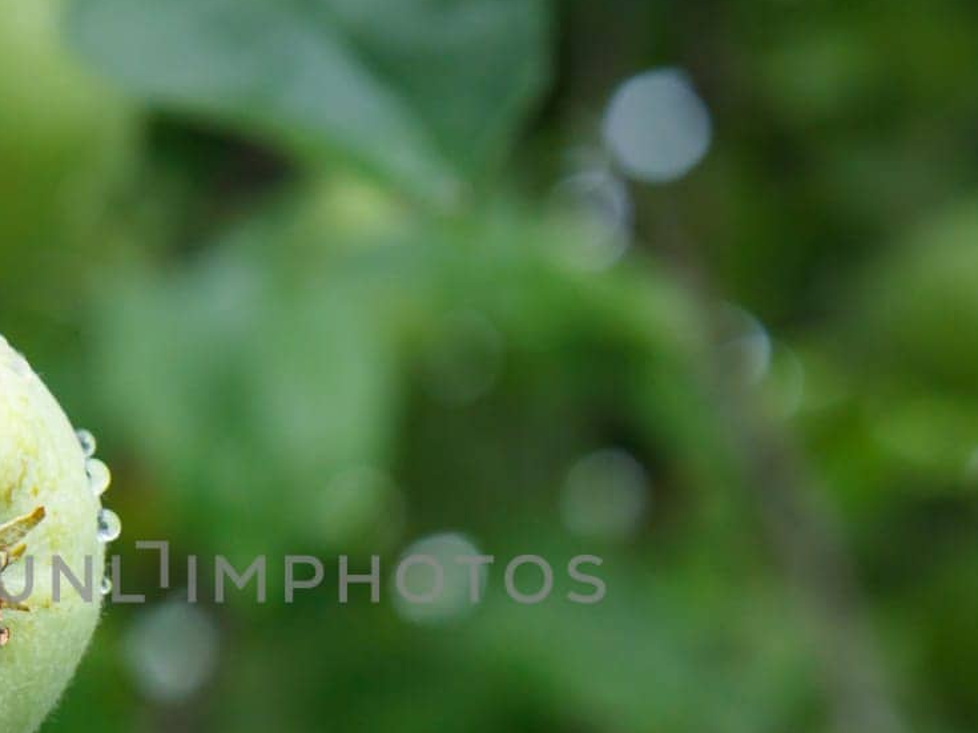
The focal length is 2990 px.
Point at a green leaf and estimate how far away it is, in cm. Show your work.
Location: (335, 40)
Endpoints: (76, 11), (544, 65)
Span in pixels = √((544 - 76)² + (65 - 11)²) = 471 px
Real span ≈ 5.9 cm
Depth = focal length · real span / span in pixels = 2990 · 5.9 / 471 = 37.5 cm
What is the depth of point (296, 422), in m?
0.416
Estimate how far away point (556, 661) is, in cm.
50.5
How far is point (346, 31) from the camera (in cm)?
37.5
